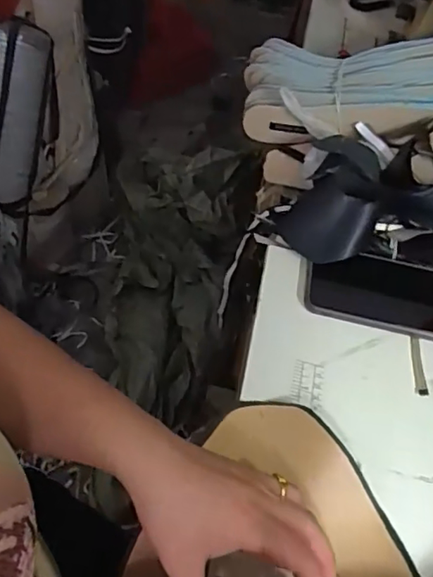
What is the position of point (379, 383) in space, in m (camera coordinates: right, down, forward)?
(0.136, 0.078, 0.475)

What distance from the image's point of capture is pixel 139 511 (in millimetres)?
349

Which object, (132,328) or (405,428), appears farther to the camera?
(132,328)

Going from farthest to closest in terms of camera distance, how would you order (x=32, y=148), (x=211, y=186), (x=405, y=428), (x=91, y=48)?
(x=91, y=48)
(x=211, y=186)
(x=32, y=148)
(x=405, y=428)

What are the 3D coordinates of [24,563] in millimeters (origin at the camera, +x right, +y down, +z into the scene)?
(-88, 125, 258)

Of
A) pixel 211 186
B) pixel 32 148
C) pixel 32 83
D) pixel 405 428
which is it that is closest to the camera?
pixel 405 428

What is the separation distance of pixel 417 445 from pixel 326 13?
661mm

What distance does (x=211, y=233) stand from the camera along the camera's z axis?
120.8 centimetres

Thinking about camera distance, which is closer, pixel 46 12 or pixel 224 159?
pixel 46 12

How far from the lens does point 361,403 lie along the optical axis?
1.515 ft

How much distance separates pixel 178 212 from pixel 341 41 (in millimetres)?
560

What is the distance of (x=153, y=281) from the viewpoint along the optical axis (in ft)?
4.113

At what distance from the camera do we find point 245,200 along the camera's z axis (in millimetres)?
1138

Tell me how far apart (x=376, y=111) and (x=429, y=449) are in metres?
0.347

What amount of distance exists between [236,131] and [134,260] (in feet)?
2.388

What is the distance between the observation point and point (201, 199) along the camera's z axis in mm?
1137

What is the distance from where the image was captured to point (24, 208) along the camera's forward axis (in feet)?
3.605

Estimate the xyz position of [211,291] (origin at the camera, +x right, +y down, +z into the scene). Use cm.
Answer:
(-1.2, 0.4, 119.2)

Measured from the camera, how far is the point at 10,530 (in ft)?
0.832

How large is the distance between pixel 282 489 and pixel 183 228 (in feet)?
3.088

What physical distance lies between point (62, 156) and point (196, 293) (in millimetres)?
436

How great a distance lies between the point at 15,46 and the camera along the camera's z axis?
0.896 m

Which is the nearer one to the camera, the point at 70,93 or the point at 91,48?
the point at 70,93
